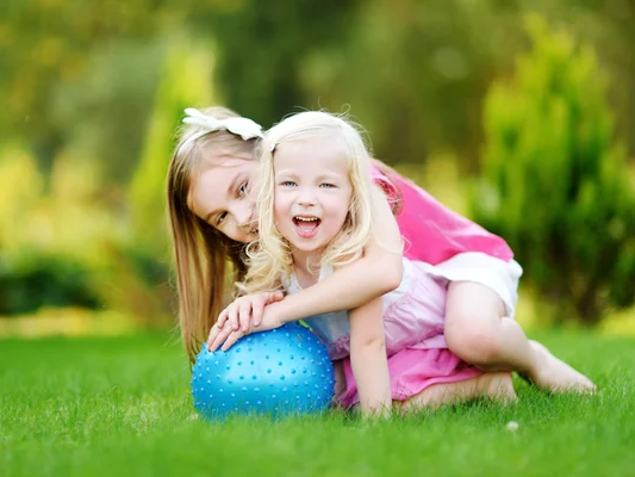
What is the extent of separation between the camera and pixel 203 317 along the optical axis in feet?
13.3

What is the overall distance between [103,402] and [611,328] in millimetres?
8558

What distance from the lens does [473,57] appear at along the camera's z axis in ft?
72.5

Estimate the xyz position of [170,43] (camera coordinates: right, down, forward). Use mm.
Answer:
(-3552, -4722, 21870)

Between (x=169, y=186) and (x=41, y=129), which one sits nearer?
(x=169, y=186)

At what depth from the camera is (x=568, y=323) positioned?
9.38 m

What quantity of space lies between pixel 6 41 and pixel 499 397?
25.3 metres

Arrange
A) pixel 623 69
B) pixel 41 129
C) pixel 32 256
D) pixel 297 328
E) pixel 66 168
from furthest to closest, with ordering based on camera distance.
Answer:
pixel 41 129 → pixel 623 69 → pixel 66 168 → pixel 32 256 → pixel 297 328

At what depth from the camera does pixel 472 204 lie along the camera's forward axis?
9252 millimetres

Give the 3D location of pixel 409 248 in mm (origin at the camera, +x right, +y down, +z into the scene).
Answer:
(395, 44, 3893)

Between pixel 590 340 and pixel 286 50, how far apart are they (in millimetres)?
18135

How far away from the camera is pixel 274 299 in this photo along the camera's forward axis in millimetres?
3497

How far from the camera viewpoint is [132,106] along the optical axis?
72.9 ft

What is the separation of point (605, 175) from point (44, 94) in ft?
72.6

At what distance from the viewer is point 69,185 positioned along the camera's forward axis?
15062mm

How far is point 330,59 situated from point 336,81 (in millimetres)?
679

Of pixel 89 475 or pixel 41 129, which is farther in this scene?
pixel 41 129

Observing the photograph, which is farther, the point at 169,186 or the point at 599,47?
the point at 599,47

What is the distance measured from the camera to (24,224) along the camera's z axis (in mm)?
11993

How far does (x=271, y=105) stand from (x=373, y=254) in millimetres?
20683

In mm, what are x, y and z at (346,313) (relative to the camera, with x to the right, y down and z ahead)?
(115, 299, 3626)

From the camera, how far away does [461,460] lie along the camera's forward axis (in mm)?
2444

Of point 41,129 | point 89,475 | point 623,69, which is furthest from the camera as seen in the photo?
point 41,129
